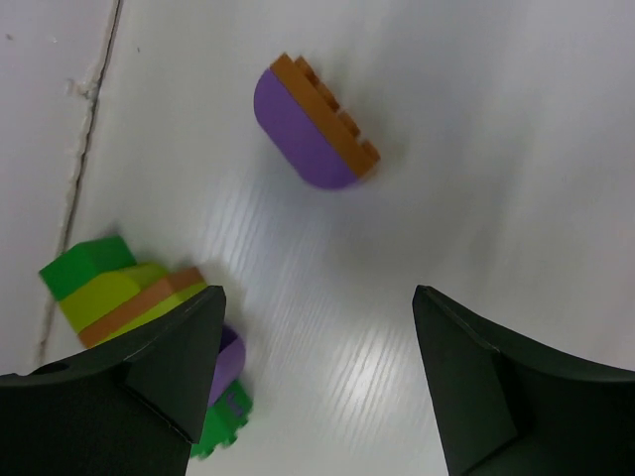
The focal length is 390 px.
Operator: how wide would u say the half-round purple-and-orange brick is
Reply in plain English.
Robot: For the half-round purple-and-orange brick, the width is 3.4 cm.
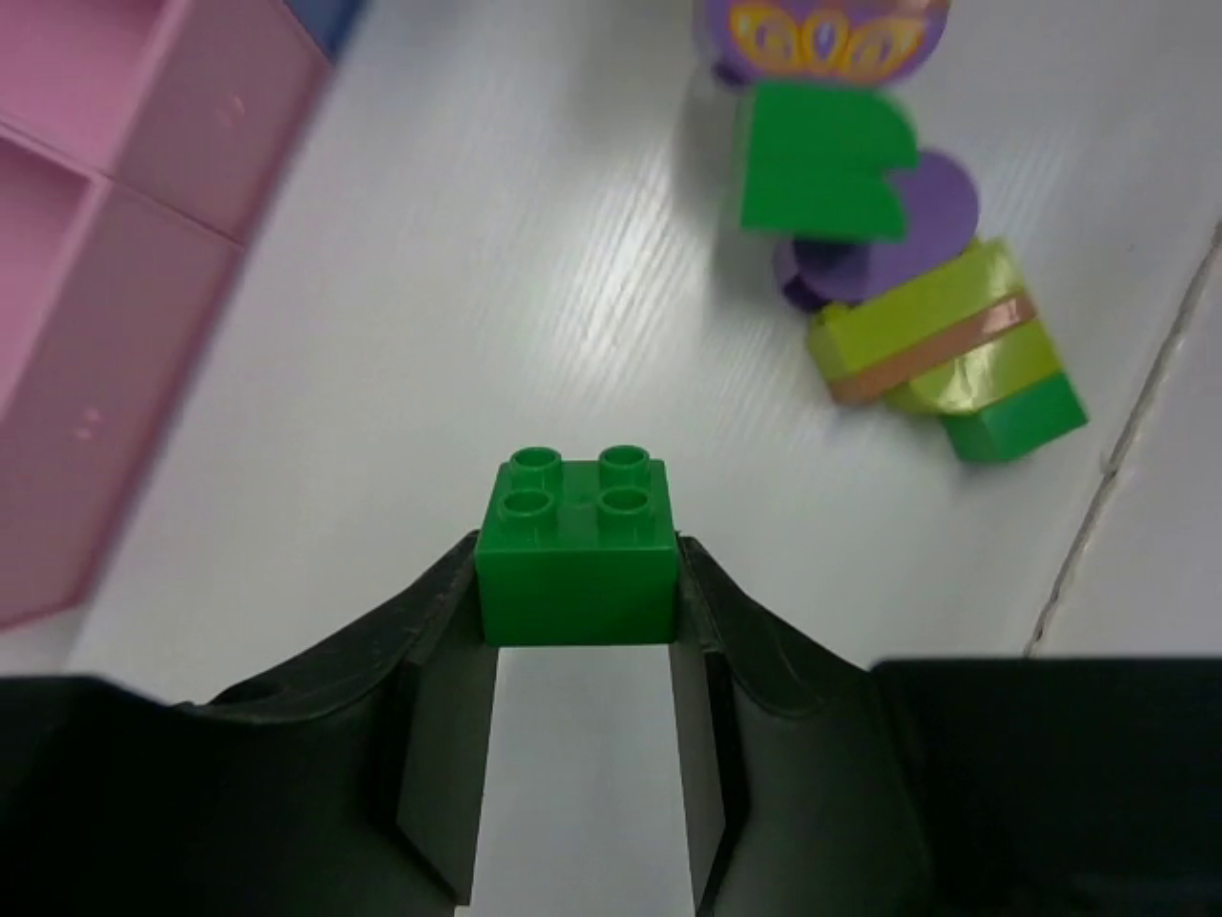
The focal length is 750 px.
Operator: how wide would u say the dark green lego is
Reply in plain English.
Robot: For the dark green lego, the width is 3.2 cm.
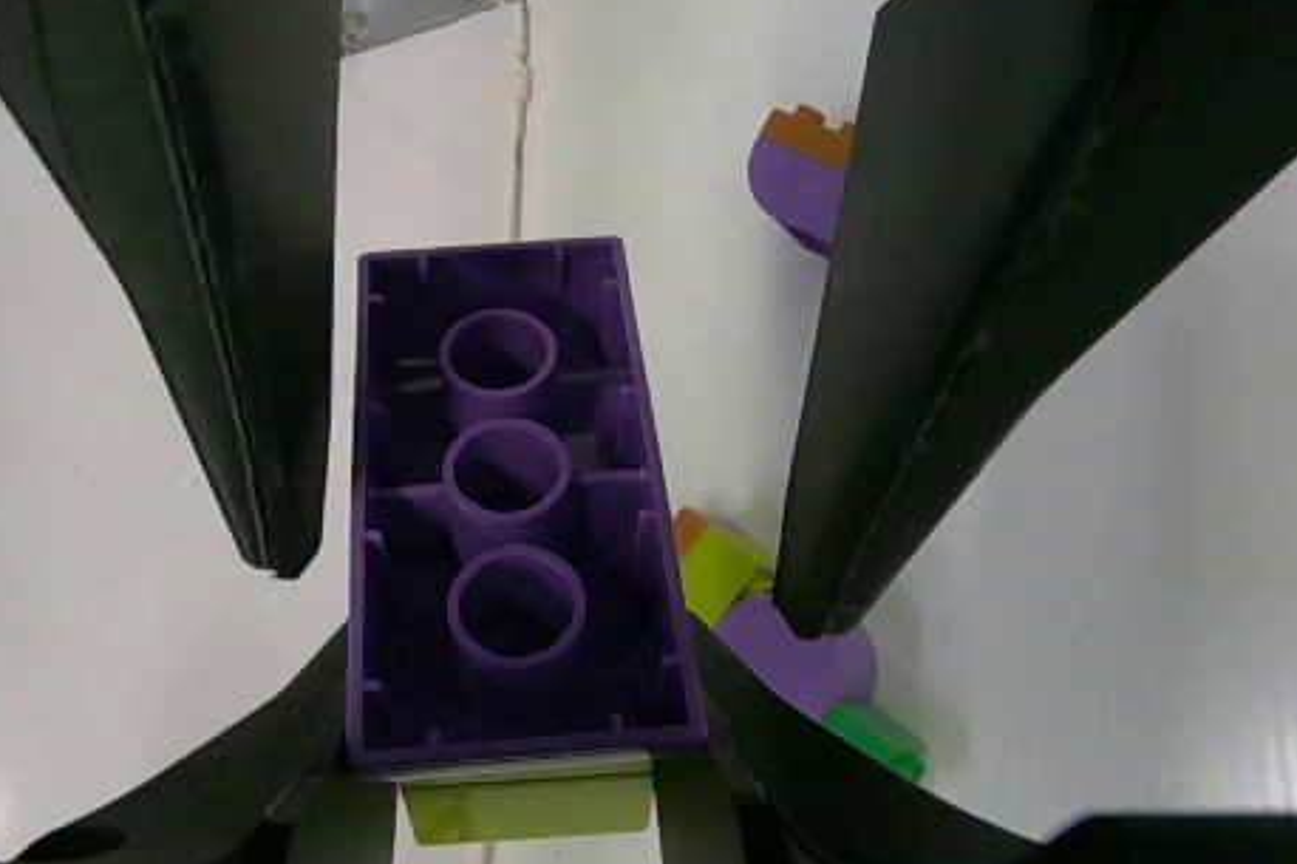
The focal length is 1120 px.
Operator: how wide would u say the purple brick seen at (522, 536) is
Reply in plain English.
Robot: For the purple brick seen at (522, 536), the width is 3.2 cm.
